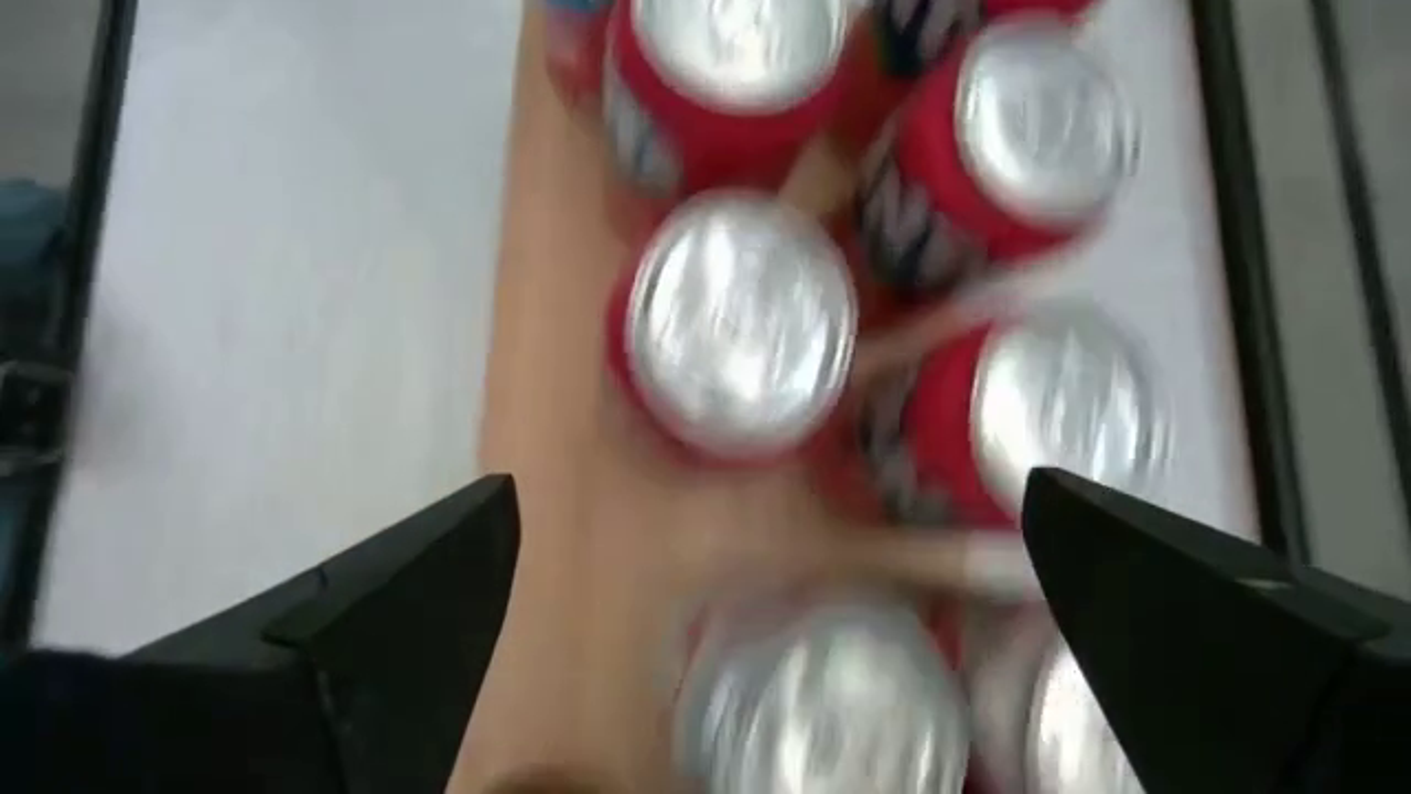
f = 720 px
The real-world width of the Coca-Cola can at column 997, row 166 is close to 2.2in.
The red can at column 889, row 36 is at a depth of 8.0in.
